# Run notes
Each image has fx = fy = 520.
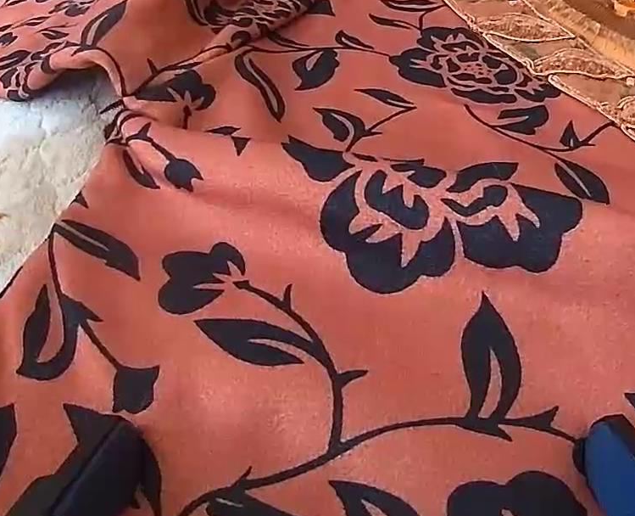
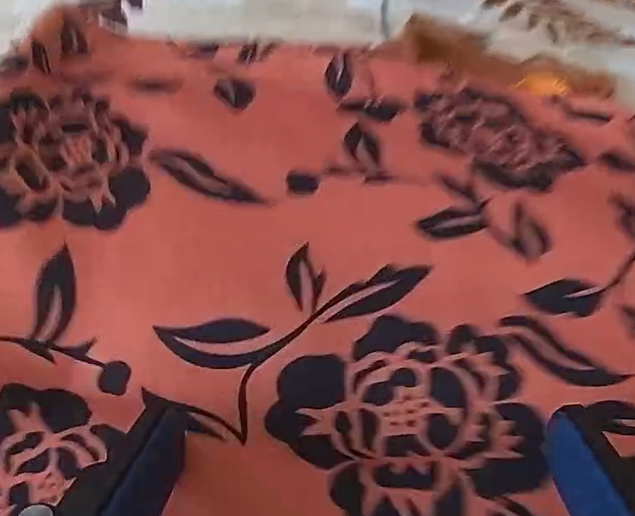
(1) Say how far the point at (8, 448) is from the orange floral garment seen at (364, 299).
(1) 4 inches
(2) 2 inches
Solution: 1
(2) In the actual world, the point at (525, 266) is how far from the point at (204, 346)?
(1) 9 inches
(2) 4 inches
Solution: 2
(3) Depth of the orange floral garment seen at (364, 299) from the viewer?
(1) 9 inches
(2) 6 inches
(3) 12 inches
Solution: 2
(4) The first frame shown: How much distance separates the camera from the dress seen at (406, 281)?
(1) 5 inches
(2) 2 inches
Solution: 1
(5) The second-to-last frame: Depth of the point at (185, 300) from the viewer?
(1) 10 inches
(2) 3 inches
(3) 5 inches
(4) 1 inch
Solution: 3
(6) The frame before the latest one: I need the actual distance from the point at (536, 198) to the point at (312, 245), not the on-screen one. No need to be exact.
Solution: 2 inches
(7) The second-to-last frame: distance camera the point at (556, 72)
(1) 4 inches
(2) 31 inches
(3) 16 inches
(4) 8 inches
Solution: 4
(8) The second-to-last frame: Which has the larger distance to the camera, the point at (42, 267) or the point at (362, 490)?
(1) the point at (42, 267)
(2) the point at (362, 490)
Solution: 1
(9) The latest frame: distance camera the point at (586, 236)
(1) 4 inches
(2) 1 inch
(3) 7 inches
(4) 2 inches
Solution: 3
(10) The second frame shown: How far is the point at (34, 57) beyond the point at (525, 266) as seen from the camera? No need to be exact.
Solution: 1 inch
